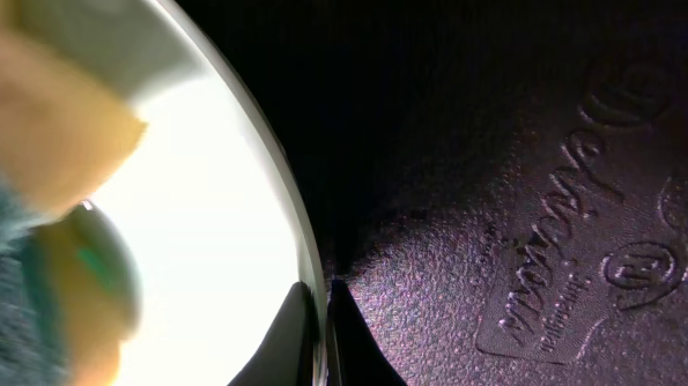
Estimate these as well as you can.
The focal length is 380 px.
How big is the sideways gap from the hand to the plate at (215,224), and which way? left: 1.0 inches
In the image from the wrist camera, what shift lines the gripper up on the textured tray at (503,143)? right: 1.6 inches and up: 1.8 inches
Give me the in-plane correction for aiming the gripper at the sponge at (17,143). left: 2.9 inches and up: 1.6 inches
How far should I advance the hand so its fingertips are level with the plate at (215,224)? approximately 0.4 inches
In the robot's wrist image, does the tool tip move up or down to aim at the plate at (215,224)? up
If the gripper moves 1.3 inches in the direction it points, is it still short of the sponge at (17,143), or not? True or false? false
